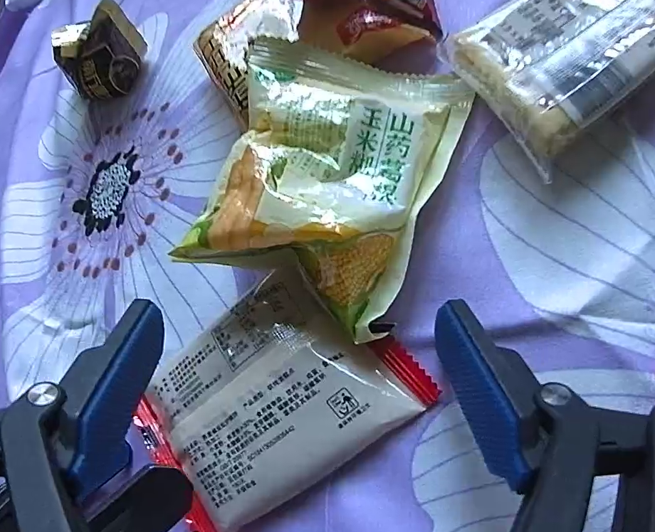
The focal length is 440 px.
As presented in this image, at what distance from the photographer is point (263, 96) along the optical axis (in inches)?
5.35

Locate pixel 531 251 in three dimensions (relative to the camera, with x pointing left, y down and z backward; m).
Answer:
(-0.060, -0.002, -0.120)

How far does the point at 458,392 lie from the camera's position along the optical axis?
0.337 ft

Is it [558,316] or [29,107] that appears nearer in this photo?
[558,316]

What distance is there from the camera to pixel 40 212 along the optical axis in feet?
0.747

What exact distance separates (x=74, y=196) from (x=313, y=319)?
6.80 inches

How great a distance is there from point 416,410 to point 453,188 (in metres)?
0.070

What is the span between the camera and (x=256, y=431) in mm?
128

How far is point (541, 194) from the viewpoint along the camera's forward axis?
122 mm

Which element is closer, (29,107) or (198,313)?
(198,313)

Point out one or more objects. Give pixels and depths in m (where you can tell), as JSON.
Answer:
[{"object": "clear cracker pack", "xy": [580, 49]}, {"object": "orange packet", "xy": [231, 49], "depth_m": 0.158}, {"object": "yellow-green packet", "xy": [331, 184], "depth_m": 0.128}, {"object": "dark crumpled wrapper", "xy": [103, 52], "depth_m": 0.204}]

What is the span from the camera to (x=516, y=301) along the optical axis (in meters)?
0.118

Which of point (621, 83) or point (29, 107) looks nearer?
point (621, 83)

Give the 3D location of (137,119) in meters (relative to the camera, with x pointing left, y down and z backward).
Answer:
(0.108, -0.080, -0.220)

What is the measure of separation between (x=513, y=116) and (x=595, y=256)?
0.159 feet

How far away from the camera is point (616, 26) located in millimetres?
103

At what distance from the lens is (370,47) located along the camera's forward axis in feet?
0.483

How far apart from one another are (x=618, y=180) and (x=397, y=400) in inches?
3.71
